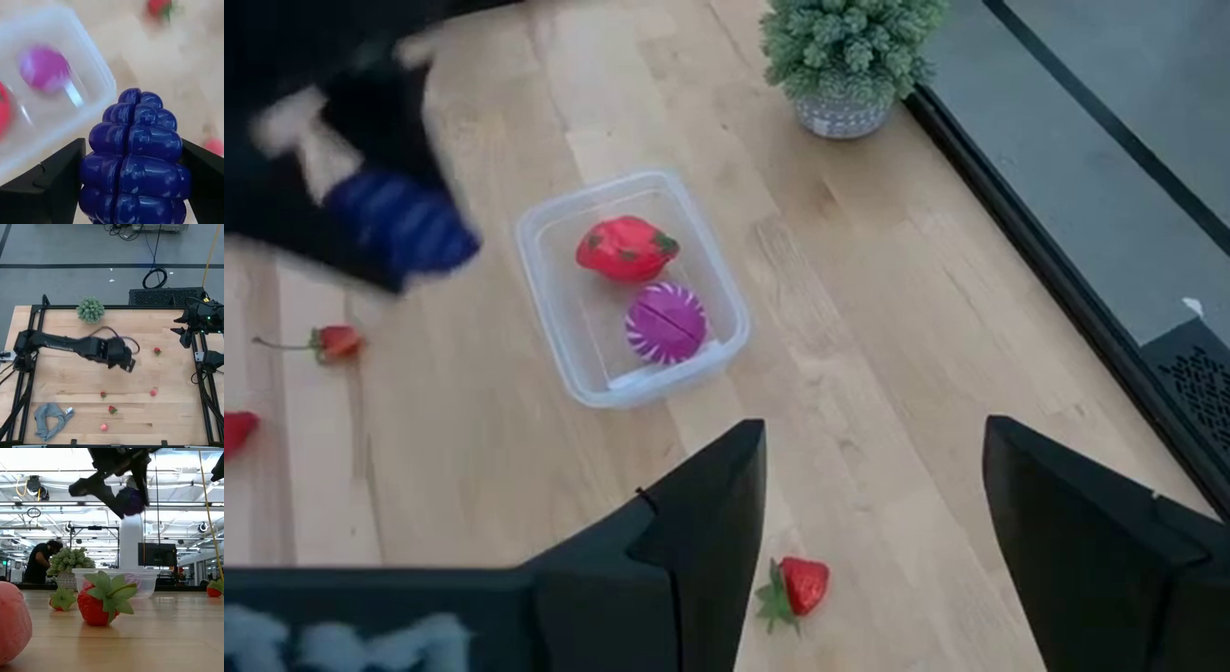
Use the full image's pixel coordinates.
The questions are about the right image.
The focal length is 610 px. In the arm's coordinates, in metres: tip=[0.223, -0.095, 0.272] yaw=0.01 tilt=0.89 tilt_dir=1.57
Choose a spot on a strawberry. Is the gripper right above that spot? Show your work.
Strawberry: pixel (798, 587)
Going straight down, the gripper lands at: (826, 619)
Offset right in the image: about -0.017 m
Offset up in the image: about 0.013 m
Image right, in the arm's axes = (cos(yaw), sin(yaw)) = (cos(0.01), sin(0.01)) = (1.000, 0.010)
Image up, in the arm's axes = (-sin(yaw), cos(yaw)) = (-0.010, 1.000)
Move = offset right * image right + offset up * image up = -0.017 * (1.000, 0.010) + 0.013 * (-0.010, 1.000) = (-0.017, 0.013) m
Goal = tip + move = (0.223, -0.095) + (-0.017, 0.013) = (0.206, -0.082) m
Length of the move = sqrt((-0.017)^2 + 0.013^2) = 0.021 m
Lined up (within 0.02 m)? 0.021 >= 0.02, so no
